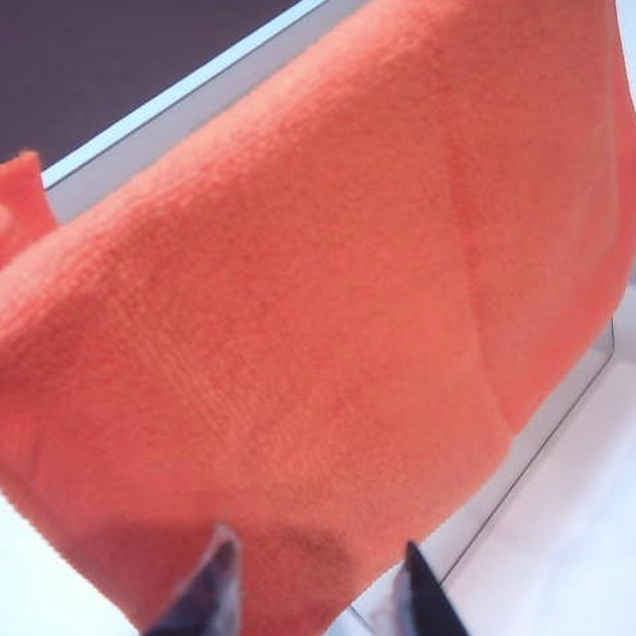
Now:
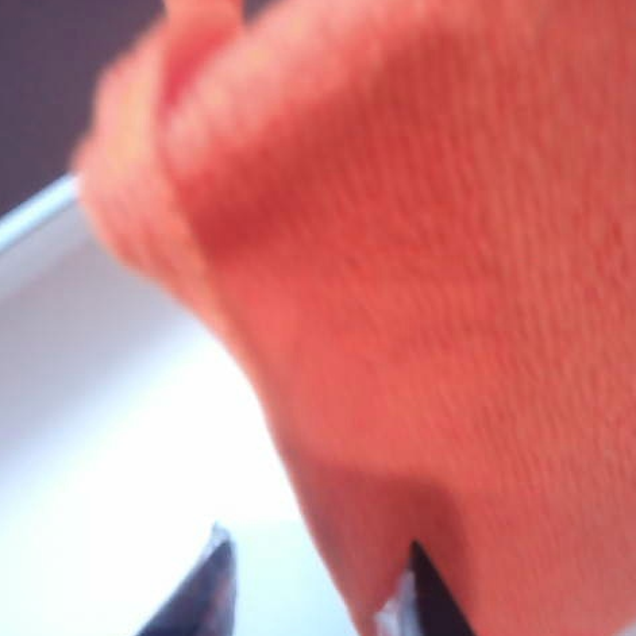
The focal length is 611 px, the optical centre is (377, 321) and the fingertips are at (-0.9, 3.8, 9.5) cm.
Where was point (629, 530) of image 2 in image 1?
[329, 524]
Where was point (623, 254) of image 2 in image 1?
[250, 369]
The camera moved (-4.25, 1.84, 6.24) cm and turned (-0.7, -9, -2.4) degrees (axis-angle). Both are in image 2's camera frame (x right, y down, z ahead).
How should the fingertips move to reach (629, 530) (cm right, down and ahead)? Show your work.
Match in image 1: (329, 524)
Lens distortion: small
Without the rotation = (329, 524) rotated by (0.7, 9, 2.4) degrees = (417, 515)
Parallax in x = 417 - 629 = -212 px
Pixels from centre = 417 - 377 = 40 px
Depth = (focal length × move right - pixels from centre × move ahead) / parallax = (611 × (-4.25) - 40 × 6.24) / (-212) = (-2596.75 - 249.6) / (-212) = -2846.35 / (-212) = 13.4 cm
Right of the camera = (x - centre x) × depth / focal length = (629 - 377) × 13.4 / 611 = 5.5 cm
Down from the camera = (y - centre y) × depth / focal length = (530 - 321) × 13.4 / 611 = 4.6 cm
Offset = (right, down, depth) - fingertips = (5.5, 4.6, 13.4) - (-0.9, 3.8, 9.5) = (6.4, 0.8, 3.9) cm
Between the fingers? no
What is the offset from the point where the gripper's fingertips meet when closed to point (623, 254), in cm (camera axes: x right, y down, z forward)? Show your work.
Match in image 1: (250, 369)
Lens distortion: small
Without the rotation = (250, 369) rotated by (0.7, 9, 2.4) degrees = (346, 357)
Parallax in x = 346 - 623 = -277 px
Pixels from centre = 346 - 377 = -31 px
Depth = (focal length × move right - pixels from centre × move ahead) / parallax = (611 × (-4.25) - (-31) × 6.24) / (-277) = (-2596.75 - (-193.44)) / (-277) = -2403.31 / (-277) = 8.7 cm
Right of the camera = (x - centre x) × depth / focal length = (623 - 377) × 8.7 / 611 = 3.5 cm
Down from the camera = (y - centre y) × depth / focal length = (254 - 321) × 8.7 / 611 = -1.0 cm
Offset = (right, down, depth) - fingertips = (3.5, -1.0, 8.7) - (-0.9, 3.8, 9.5) = (4.4, -4.8, -0.8) cm
Between the fingers? no
